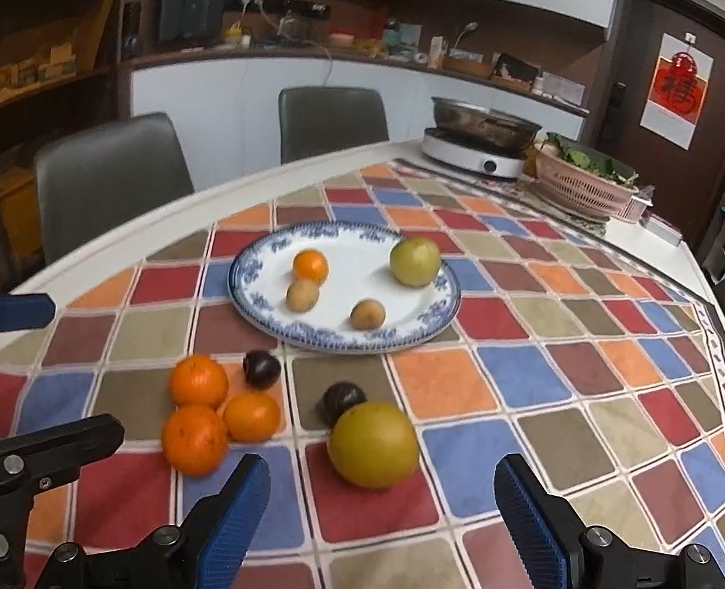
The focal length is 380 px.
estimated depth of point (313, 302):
315 mm
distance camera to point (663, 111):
1495 mm
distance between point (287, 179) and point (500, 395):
491 mm
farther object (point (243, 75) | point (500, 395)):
Point (243, 75)
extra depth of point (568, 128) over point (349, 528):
1383 mm
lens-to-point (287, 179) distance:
609 mm
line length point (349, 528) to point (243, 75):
1220 mm
